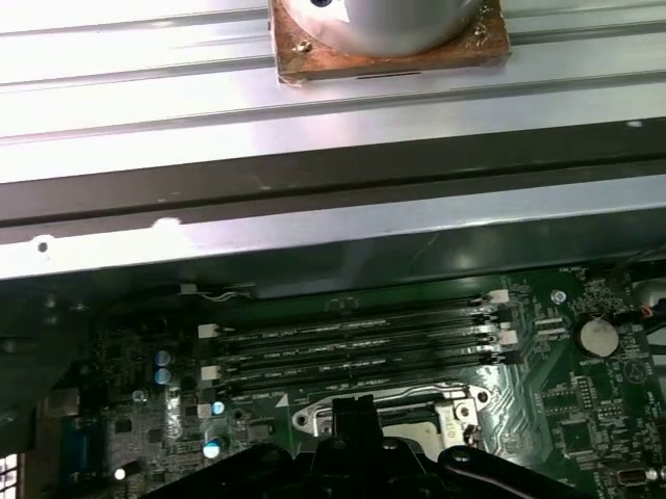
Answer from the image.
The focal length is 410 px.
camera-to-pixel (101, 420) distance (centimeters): 20.8
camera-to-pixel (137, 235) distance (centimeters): 7.7
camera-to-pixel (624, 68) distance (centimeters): 28.2
